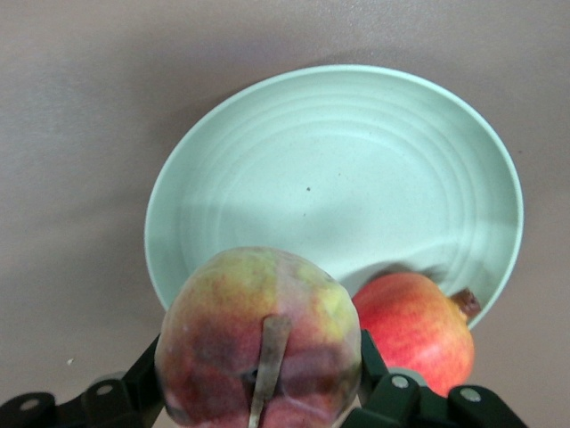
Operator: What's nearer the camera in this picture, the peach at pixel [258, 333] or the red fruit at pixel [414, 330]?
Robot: The peach is in front.
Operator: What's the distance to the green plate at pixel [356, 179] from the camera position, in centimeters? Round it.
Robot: The depth is 21 centimeters.
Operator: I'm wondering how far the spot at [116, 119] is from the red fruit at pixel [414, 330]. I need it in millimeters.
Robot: About 209 millimeters apart.
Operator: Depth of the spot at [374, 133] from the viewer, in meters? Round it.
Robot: It's roughly 0.20 meters from the lens.
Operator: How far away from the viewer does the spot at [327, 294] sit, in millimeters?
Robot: About 122 millimeters from the camera.
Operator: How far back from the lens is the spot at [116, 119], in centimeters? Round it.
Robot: Close to 20 centimeters.
